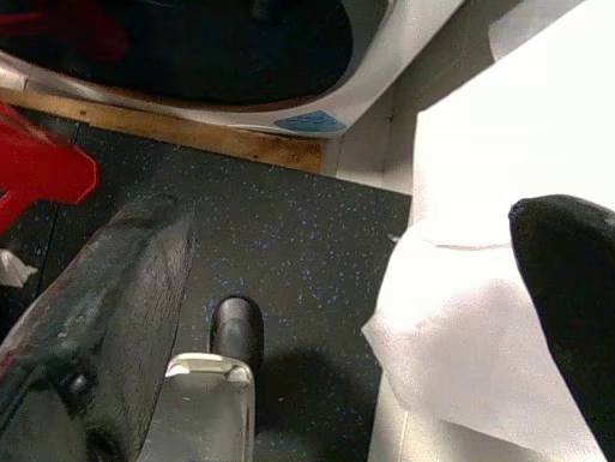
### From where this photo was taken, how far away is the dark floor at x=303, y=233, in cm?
64.8 centimetres

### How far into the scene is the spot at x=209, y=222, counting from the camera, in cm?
63.5 centimetres

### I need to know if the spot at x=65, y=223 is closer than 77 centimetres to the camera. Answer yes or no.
Yes

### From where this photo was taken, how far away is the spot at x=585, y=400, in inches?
3.3 inches

